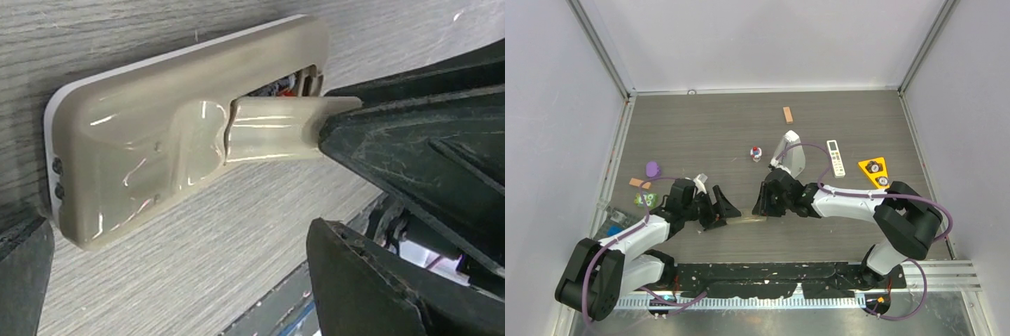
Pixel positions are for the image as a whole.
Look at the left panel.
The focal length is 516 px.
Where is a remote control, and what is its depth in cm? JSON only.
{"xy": [131, 146], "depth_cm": 13.8}
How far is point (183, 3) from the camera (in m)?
0.16
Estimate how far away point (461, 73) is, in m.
0.18
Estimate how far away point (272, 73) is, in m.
0.18
